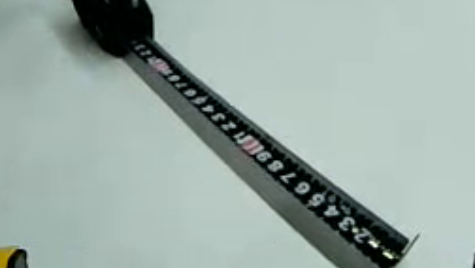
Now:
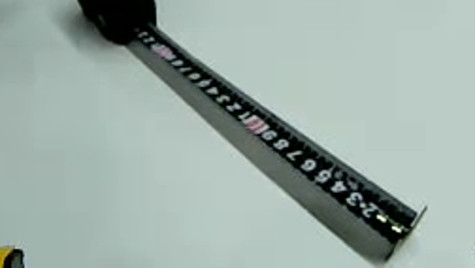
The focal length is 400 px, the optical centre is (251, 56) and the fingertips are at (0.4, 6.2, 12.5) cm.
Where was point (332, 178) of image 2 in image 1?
[325, 202]
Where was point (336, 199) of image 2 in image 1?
[328, 223]
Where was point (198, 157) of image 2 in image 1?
[192, 175]
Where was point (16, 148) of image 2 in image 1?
[11, 158]
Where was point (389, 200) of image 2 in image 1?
[381, 225]
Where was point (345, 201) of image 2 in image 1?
[338, 225]
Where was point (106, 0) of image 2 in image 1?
[103, 12]
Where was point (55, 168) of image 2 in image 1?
[50, 181]
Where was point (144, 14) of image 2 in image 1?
[141, 26]
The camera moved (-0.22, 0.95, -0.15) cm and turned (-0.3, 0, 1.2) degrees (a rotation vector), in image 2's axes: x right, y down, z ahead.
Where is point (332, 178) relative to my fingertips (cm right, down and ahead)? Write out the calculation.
Match in image 1: (325, 202)
Lens distortion: too large to triangulate
Depth by eye ≈ 18.6 cm
Right of the camera ≈ 4.0 cm
Down from the camera ≈ 5.9 cm
Offset = (right, down, depth) - fingertips = (4.0, 5.9, 18.6) - (0.4, 6.2, 12.5) = (3.6, -0.3, 6.1) cm
Would the fingertips close on that exact spot? no
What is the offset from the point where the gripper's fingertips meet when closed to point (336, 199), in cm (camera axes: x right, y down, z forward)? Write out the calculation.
Match in image 1: (328, 223)
Lens distortion: too large to triangulate
Depth by eye ≈ 17.7 cm
Right of the camera ≈ 4.0 cm
Down from the camera ≈ 6.7 cm
Offset = (right, down, depth) - fingertips = (4.0, 6.7, 17.7) - (0.4, 6.2, 12.5) = (3.6, 0.5, 5.2) cm
Would the fingertips close on that exact spot? no
